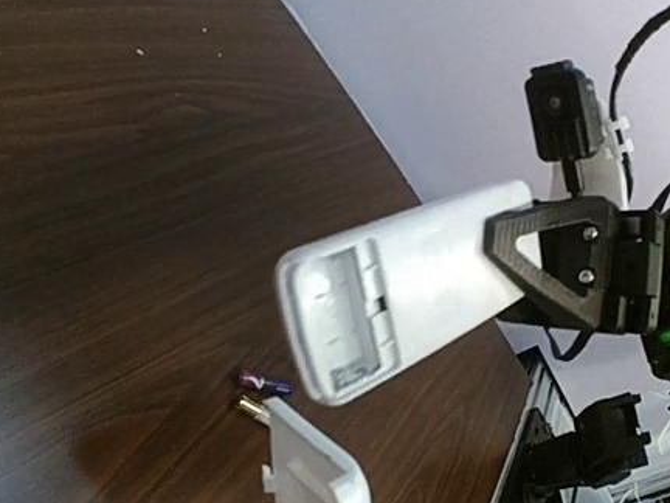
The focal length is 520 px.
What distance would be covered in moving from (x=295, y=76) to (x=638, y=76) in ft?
1.421

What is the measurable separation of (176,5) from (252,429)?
0.430m

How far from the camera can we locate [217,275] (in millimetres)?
368

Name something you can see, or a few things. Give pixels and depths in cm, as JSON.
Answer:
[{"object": "remote control", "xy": [391, 291], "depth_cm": 17.9}, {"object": "cover", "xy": [314, 482], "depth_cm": 9.1}]

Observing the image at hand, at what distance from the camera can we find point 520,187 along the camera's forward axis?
8.87 inches

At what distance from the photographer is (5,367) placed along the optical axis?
22.6 centimetres

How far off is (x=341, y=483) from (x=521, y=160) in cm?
65.4

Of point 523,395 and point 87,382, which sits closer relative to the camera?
point 87,382

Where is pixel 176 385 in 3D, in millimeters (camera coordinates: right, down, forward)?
(-96, 80, 298)

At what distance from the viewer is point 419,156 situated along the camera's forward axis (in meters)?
0.729

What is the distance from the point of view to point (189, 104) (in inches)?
17.17

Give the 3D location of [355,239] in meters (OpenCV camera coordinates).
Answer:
(0.007, -0.004, 0.171)

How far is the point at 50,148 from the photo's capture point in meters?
0.308

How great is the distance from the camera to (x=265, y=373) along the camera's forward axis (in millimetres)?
355

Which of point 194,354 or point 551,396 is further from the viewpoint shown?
point 551,396

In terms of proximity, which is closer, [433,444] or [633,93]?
[433,444]

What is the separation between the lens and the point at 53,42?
0.350m

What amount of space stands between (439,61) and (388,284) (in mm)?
585
